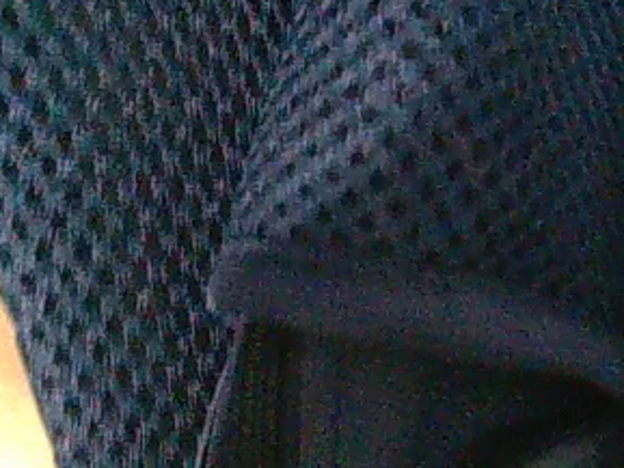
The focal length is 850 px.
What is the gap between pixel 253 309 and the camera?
3.25 inches

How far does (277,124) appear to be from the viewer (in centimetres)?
8.8

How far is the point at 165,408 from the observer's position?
0.103 m

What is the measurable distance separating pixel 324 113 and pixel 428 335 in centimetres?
2.4

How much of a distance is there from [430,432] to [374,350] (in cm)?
1.2

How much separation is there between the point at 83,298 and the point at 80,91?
2.4 cm

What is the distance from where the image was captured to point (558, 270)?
0.093 m

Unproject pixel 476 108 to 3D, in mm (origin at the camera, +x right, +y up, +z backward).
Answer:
(17, 13, -85)

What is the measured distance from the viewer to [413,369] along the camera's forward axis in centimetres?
8.9

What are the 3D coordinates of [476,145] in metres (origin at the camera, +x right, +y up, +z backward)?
(0.017, 0.009, -0.086)

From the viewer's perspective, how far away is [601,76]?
0.096 metres

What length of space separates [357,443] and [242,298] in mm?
20

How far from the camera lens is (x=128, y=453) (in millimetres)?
102

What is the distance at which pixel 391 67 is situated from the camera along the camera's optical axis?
0.082 m

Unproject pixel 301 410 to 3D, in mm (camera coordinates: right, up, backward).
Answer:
(-1, -18, -86)

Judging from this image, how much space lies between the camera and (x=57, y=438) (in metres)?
0.103

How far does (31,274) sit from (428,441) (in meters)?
0.048

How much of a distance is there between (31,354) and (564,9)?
72 millimetres
